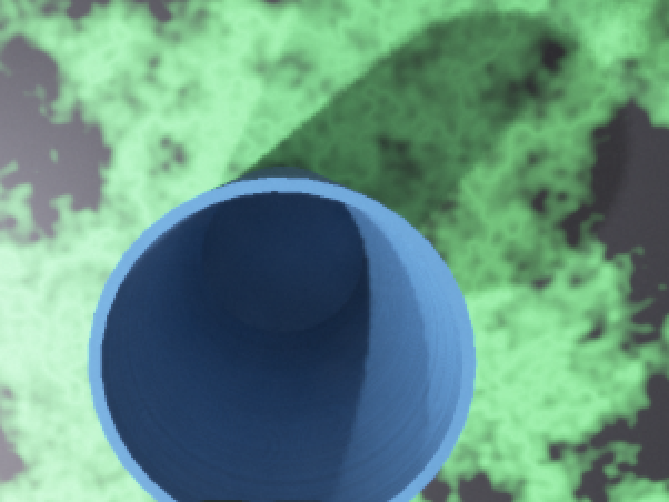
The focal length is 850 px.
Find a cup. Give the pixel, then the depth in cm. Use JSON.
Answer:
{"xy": [283, 352], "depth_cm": 28.5}

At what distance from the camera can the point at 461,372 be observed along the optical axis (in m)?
0.195

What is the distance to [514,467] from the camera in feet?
1.049

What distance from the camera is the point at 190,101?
281 millimetres

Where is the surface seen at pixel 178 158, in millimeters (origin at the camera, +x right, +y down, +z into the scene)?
(-54, -32, 286)

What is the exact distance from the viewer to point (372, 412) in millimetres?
234

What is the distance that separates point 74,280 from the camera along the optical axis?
29.4 cm

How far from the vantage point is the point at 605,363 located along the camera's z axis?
0.312 m

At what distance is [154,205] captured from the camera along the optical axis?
0.289m

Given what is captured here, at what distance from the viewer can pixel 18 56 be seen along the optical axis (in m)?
0.274
